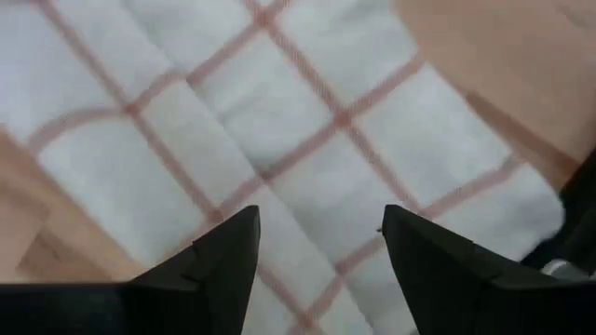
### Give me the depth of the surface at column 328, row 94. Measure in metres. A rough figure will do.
It's roughly 0.16 m from the lens.

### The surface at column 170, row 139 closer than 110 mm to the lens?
no

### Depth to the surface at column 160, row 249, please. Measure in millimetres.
That's 170 mm.

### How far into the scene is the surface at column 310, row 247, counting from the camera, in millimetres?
That's 166 mm.

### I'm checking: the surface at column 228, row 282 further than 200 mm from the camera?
no

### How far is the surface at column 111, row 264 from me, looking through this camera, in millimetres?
About 172 mm from the camera.

